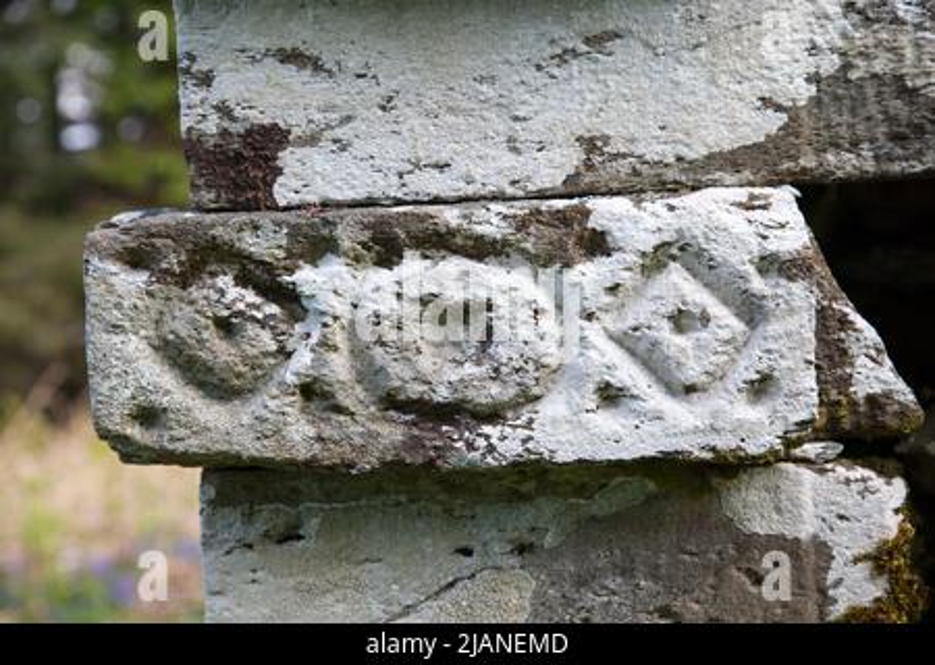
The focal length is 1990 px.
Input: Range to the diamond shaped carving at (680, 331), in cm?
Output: 103.1 cm
